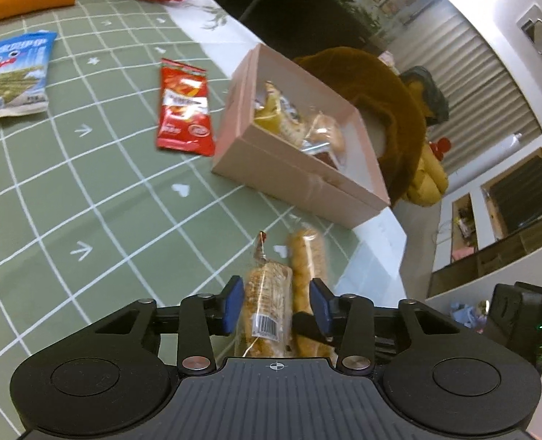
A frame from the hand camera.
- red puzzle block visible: N
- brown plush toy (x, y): column 384, row 99
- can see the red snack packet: Y
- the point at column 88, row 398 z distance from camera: 1.6 in
